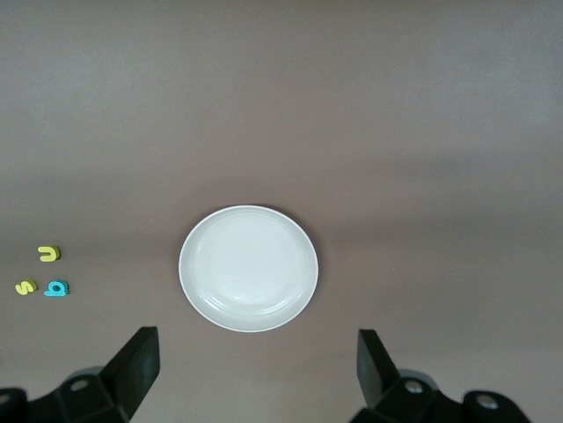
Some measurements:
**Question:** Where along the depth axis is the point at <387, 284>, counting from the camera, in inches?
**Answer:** 20.4

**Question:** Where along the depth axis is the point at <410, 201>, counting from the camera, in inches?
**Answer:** 19.0

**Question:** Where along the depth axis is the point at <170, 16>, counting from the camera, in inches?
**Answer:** 16.3

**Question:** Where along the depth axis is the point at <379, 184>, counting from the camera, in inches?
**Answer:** 18.7

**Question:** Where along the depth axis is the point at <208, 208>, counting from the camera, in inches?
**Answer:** 19.0

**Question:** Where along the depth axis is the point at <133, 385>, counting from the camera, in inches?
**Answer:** 4.9

